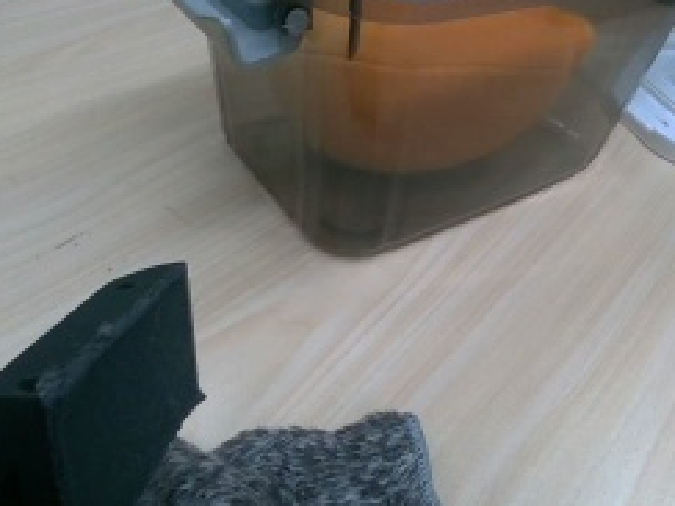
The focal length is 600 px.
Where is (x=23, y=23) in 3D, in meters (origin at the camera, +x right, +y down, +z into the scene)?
(-0.203, -0.150, 0.410)

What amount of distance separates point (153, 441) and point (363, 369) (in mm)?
156

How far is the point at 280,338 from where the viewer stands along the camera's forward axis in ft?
0.79

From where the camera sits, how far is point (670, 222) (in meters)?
0.31

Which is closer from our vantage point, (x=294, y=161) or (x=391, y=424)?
(x=391, y=424)

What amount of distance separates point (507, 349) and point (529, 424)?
35 millimetres

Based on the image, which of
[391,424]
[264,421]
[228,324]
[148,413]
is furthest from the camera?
[228,324]

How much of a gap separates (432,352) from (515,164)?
108 millimetres

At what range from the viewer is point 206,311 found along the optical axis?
0.25 meters

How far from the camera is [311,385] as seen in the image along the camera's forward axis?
0.743 ft

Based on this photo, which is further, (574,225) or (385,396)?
(574,225)

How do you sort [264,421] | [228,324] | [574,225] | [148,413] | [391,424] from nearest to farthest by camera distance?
[148,413]
[391,424]
[264,421]
[228,324]
[574,225]

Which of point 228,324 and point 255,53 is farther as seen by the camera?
point 228,324

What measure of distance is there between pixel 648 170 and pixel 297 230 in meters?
0.22

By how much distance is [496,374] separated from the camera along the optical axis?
0.771 feet

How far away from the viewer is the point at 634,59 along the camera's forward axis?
281 millimetres

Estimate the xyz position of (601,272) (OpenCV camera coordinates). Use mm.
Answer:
(129, 10, 282)

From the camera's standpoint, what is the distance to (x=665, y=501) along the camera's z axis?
20.1 centimetres

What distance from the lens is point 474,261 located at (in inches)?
11.05

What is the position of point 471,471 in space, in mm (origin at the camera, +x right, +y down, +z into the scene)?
(47, 76, 205)

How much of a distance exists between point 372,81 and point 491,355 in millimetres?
118

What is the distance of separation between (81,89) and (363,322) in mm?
227

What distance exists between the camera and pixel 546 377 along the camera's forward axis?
9.28 inches
